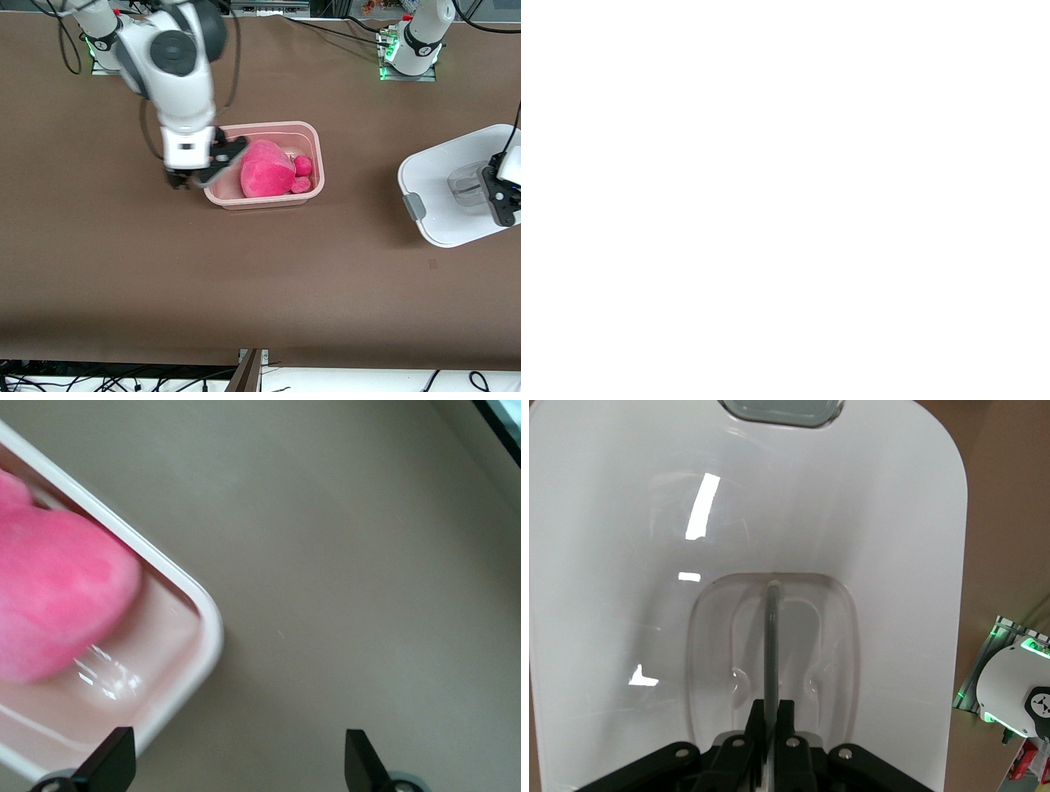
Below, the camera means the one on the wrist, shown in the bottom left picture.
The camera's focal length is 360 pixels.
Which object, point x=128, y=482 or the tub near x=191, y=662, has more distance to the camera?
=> Comparing the tub near x=191, y=662 and point x=128, y=482, the more distant object is point x=128, y=482.
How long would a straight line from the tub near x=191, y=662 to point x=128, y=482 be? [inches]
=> Measured point to point, the tub near x=191, y=662 and point x=128, y=482 are 9.8 in apart.
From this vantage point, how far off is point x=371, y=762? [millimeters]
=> The depth of point x=371, y=762 is 117 mm.
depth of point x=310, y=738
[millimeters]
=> The distance between the lens and point x=310, y=738 is 498 mm.
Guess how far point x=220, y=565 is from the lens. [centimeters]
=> Point x=220, y=565 lies at roughly 46.7 cm from the camera.
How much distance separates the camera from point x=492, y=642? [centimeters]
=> The distance from the camera to point x=492, y=642 is 51.0 cm.
